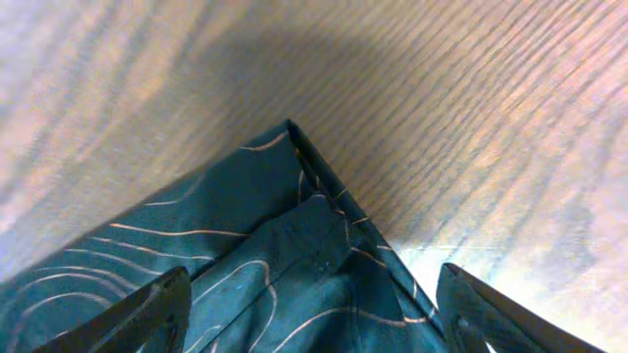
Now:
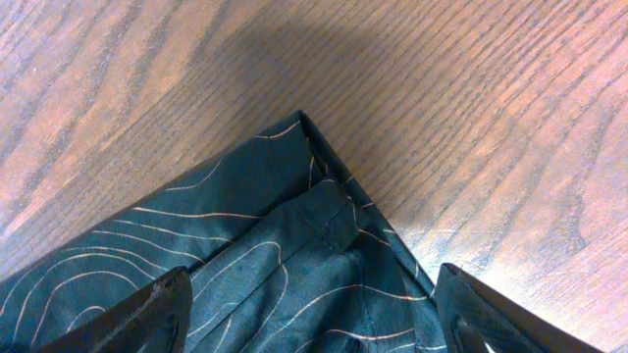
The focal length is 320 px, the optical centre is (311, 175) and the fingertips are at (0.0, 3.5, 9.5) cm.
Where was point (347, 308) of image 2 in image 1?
[340, 333]
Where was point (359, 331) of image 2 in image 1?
out of view
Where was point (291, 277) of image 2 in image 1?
[280, 298]
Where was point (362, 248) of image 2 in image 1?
[356, 268]
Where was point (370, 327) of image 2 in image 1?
out of view
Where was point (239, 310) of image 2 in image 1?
[226, 333]
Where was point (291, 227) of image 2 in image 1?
[280, 246]
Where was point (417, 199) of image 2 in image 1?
[414, 213]
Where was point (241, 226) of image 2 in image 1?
[226, 245]
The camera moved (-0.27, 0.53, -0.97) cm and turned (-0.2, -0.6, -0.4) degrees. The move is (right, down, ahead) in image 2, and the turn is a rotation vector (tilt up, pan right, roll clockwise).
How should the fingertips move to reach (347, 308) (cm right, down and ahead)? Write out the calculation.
Same point in image 1: (340, 333)
Lens distortion: small
Without the rotation = (340, 333) rotated by (0.2, 0.6, 0.4) degrees = (342, 332)
Shift in y = 332 − 308 = 24 px
Pixels from centre = 332 − 175 = 157 px
Depth = (focal length × move down − pixels from centre × move ahead) ÷ shift = (320 × 0.53 − 157 × (-0.97)) ÷ 24 = (169.6 − (-152.29)) ÷ 24 = 321.89 ÷ 24 = 13.4 cm
Right of the camera = (x − centre x) × depth ÷ focal length = (347 − 311) × 13.4 ÷ 320 = 1.5 cm
Down from the camera = (y − centre y) × depth ÷ focal length = (308 − 175) × 13.4 ÷ 320 = 5.6 cm
Offset = (right, down, depth) − fingertips = (1.5, 5.6, 13.4) − (0.0, 3.5, 9.5) = (1.5, 2.1, 3.9) cm
Between the fingers? no
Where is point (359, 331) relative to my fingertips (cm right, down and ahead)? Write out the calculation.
Same point in image 1: out of view, so can't triangulate
Depth ≈ 13.5 cm
Right of the camera = (x − centre x) × depth ÷ focal length = (359 − 311) × 13.5 ÷ 320 = 2.0 cm
Down from the camera = (y − centre y) × depth ÷ focal length = (331 − 175) × 13.5 ÷ 320 = 6.6 cm
Offset = (right, down, depth) − fingertips = (2.0, 6.6, 13.5) − (0.0, 3.5, 9.5) = (2.0, 3.1, 4.0) cm
Between the fingers? no
